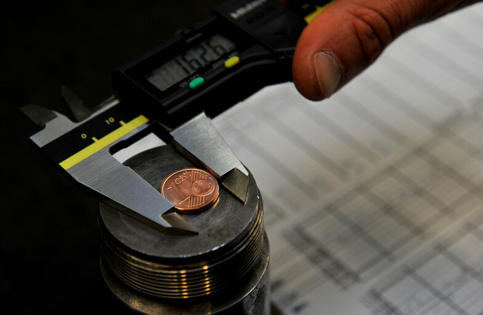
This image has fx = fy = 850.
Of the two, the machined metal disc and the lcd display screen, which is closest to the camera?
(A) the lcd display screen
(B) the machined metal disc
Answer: B
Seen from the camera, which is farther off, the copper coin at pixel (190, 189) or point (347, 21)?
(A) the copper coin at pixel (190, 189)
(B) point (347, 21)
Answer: B
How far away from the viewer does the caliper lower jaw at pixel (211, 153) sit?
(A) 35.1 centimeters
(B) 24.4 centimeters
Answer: B
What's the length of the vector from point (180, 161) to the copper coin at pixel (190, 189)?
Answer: 1.6 centimeters.
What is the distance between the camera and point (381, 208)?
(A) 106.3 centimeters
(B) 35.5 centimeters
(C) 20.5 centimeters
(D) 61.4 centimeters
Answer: B
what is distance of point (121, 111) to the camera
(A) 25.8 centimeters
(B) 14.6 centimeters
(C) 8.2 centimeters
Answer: A
